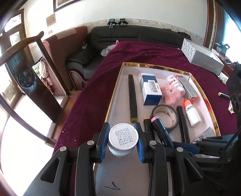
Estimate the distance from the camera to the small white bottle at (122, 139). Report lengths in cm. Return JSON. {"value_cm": 8.7}
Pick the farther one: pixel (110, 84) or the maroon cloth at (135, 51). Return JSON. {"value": "maroon cloth at (135, 51)"}
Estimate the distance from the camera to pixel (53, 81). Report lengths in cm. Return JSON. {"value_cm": 101.8}
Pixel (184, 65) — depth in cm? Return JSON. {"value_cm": 35.5}
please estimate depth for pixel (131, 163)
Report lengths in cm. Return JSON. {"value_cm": 12.1}
